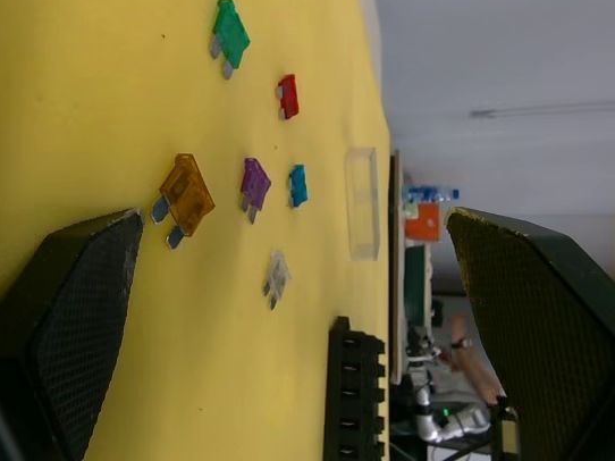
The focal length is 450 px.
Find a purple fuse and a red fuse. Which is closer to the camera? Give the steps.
Purple fuse: at (255, 183), depth ≈ 16.9 cm
Red fuse: at (286, 86), depth ≈ 20.8 cm
Comparison: 16.9 < 20.8
Answer: purple fuse
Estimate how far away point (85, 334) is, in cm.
6.8
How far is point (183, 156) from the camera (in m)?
0.12
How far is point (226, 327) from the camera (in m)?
0.14
